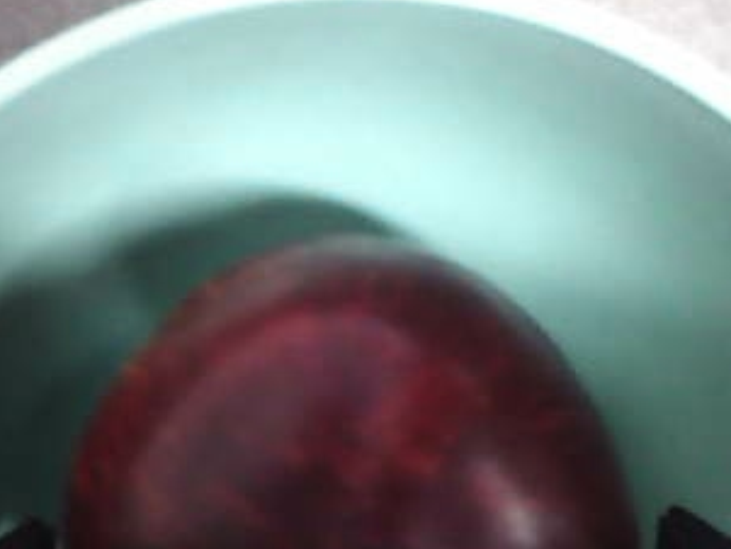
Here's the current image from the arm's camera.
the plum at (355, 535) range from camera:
10 centimeters.
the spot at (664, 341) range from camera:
14 centimeters.
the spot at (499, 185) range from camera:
15 centimeters.
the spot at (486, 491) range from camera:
10 centimeters.
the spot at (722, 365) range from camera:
14 centimeters.
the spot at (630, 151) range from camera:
13 centimeters.
